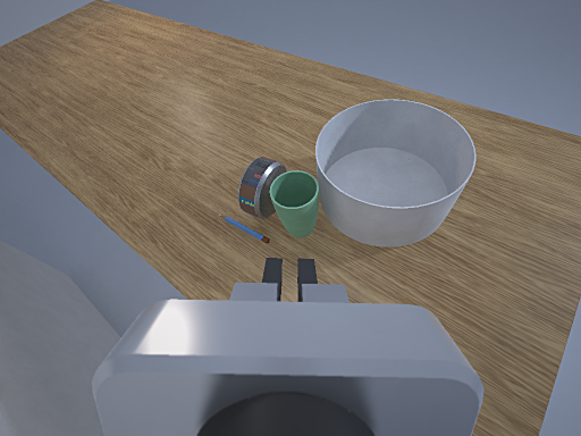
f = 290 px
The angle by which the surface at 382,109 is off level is 90°.
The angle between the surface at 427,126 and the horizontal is 89°.
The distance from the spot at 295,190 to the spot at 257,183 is 5.5 cm.
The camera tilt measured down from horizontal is 56°.
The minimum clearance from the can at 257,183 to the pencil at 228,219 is 2.0 cm.
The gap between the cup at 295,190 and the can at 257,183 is 1.5 cm.
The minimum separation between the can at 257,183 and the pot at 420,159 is 4.5 cm.
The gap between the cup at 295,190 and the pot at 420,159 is 0.9 cm.
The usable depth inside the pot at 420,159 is 8.9 cm.
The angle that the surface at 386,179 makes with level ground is 0°.
